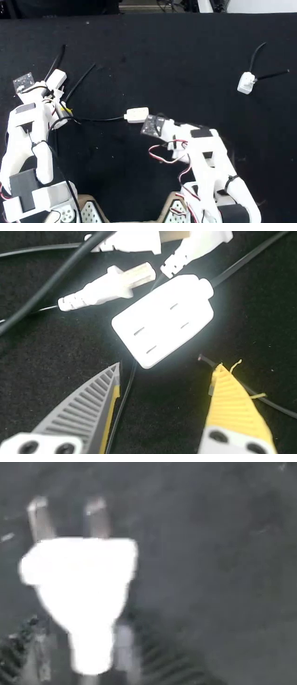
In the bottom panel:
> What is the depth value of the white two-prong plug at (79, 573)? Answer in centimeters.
That's 10.2 cm.
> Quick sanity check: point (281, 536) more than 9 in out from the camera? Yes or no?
no
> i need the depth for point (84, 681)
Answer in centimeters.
12.3 cm from the camera.
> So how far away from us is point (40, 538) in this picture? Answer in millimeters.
Roughly 104 mm.
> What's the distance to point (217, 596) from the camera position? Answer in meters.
0.124 m or so.
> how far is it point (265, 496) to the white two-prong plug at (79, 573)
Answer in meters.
Roughly 0.052 m in a straight line.
